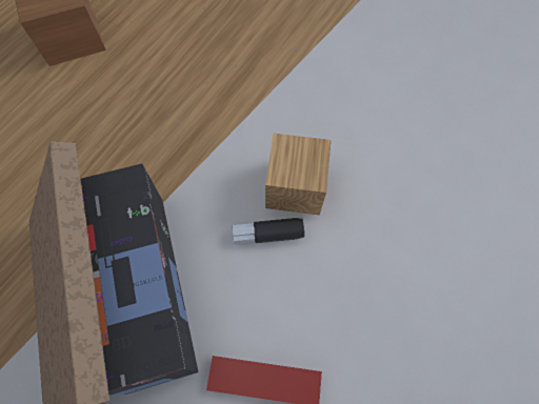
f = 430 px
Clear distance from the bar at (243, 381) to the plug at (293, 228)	7.5 centimeters
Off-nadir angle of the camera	23°
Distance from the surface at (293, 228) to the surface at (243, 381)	10.3 centimeters
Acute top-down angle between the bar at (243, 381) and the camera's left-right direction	8°
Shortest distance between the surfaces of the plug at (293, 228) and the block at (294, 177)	0.7 centimeters
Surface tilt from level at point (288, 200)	90°
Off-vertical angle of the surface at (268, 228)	89°
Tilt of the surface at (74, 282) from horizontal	32°
